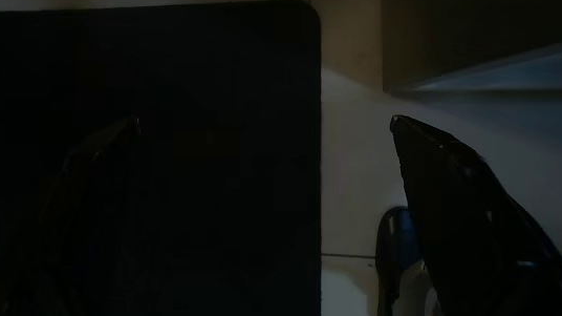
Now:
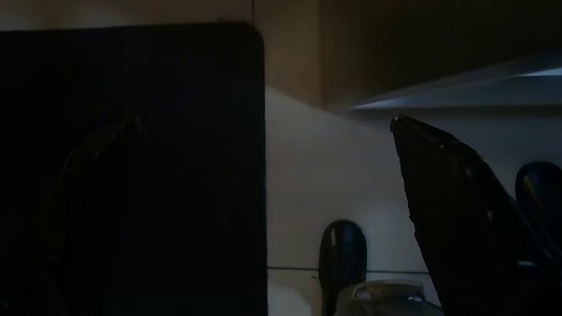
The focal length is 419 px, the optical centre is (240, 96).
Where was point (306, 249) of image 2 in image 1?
[363, 236]
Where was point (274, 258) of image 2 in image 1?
[328, 245]
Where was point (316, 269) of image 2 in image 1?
[372, 257]
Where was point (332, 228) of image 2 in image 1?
[391, 215]
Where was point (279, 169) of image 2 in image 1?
[335, 153]
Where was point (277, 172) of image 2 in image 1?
[333, 156]
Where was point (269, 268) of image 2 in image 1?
[324, 255]
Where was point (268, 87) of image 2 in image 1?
[325, 68]
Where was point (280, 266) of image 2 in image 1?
[335, 253]
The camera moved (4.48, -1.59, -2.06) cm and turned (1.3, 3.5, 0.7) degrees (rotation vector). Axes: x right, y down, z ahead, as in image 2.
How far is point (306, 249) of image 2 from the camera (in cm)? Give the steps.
In image 1: (363, 236)
Lens distortion: small
With the camera's turn undone = (363, 236) rotated by (-1.3, -3.5, -0.7) degrees = (338, 243)
Parallax in x = 338 - 306 = 32 px
Pixels from centre = 338 - 240 = 98 px
Depth = (focal length × move right - pixels from centre × move ahead) / parallax = (419 × 4.48 - 98 × (-2.06)) / 32 = (1877.12 - (-201.88)) / 32 = 2079 / 32 = 65.0 cm
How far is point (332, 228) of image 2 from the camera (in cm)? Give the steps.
In image 1: (391, 215)
Lens distortion: small
With the camera's turn undone = (391, 215) rotated by (-1.3, -3.5, -0.7) degrees = (365, 221)
Parallax in x = 365 - 332 = 33 px
Pixels from centre = 365 - 240 = 125 px
Depth = (focal length × move right - pixels from centre × move ahead) / parallax = (419 × 4.48 - 125 × (-2.06)) / 33 = (1877.12 - (-257.5)) / 33 = 2134.62 / 33 = 64.7 cm
